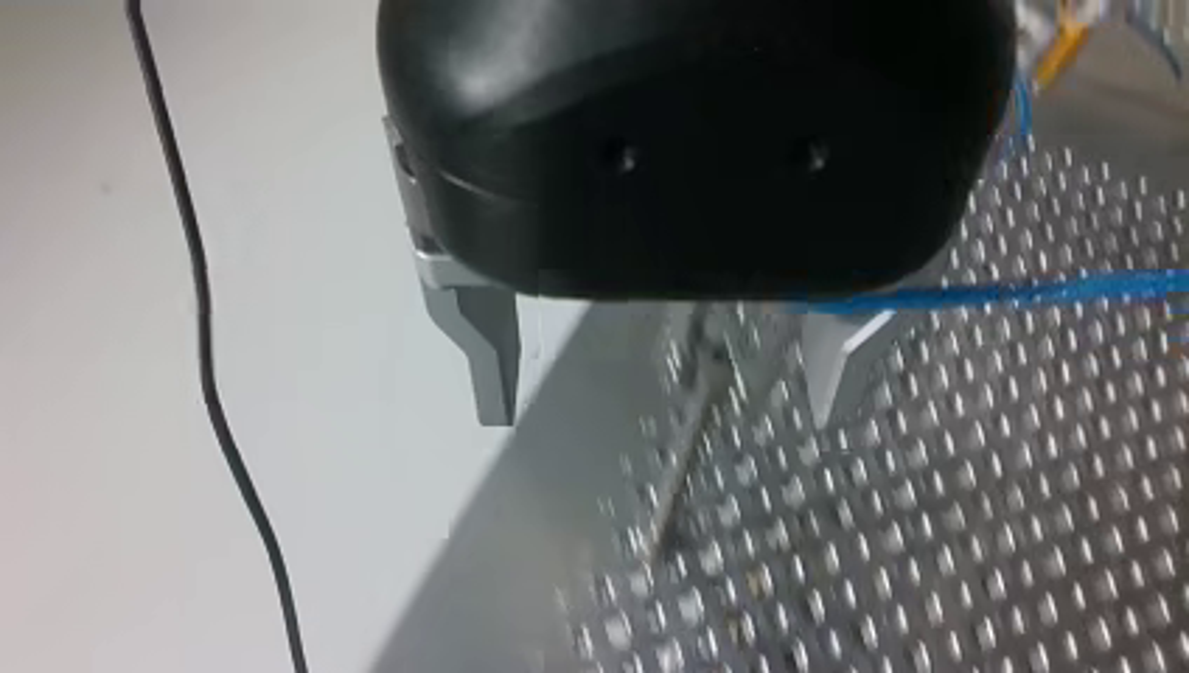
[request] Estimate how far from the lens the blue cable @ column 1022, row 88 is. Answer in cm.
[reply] 48.3 cm
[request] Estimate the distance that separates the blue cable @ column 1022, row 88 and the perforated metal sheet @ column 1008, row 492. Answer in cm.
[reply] 25.8 cm
